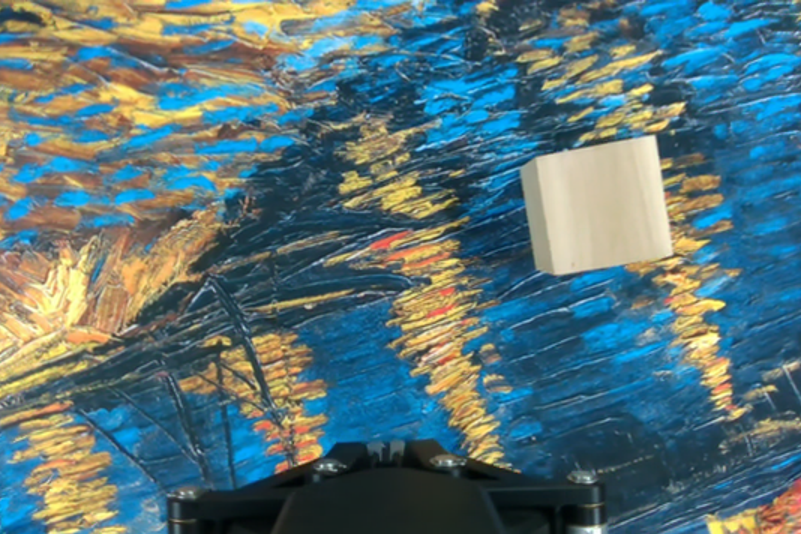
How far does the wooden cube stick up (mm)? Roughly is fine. Its top is 59 millimeters up.
